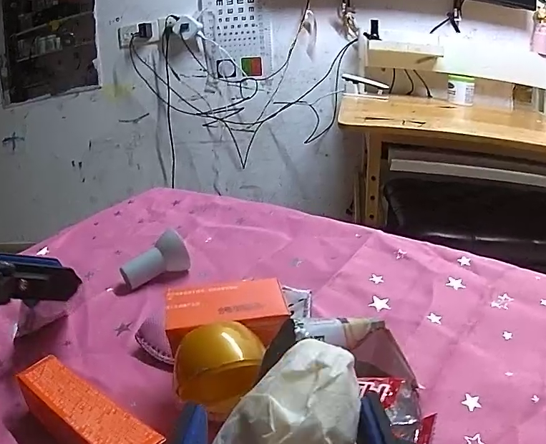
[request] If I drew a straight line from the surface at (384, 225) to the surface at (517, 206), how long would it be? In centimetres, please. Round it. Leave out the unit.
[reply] 46
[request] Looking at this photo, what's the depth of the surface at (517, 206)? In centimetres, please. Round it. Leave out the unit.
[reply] 120
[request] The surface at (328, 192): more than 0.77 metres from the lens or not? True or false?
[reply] true
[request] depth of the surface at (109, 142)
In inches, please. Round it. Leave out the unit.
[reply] 71
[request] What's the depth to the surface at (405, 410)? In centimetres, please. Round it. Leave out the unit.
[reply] 15
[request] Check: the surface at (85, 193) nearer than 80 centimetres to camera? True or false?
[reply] false
